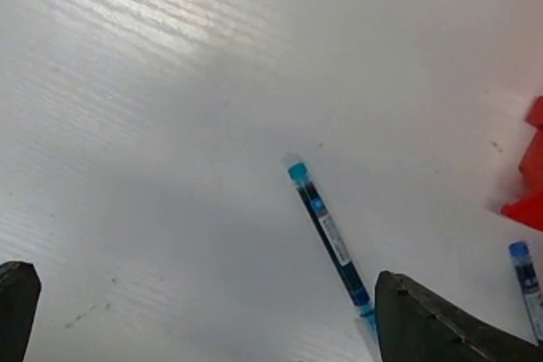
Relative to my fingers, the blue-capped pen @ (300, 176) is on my right.
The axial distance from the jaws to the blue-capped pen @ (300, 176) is 14.2 centimeters.
